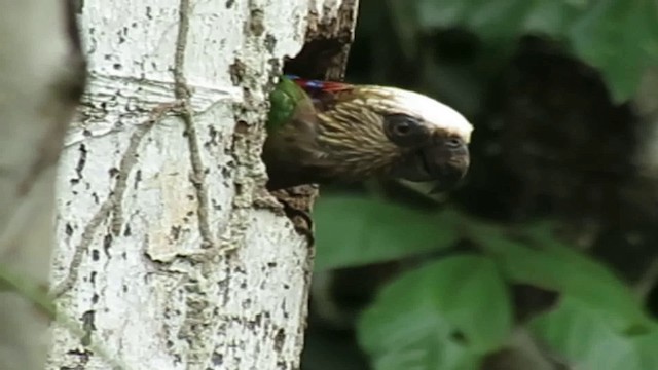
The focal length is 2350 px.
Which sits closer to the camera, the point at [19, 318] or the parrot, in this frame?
The point at [19, 318].
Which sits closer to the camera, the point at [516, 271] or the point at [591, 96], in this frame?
The point at [516, 271].
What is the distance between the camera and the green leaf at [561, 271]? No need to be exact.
0.88m.
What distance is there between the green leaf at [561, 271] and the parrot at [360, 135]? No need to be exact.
0.14m.
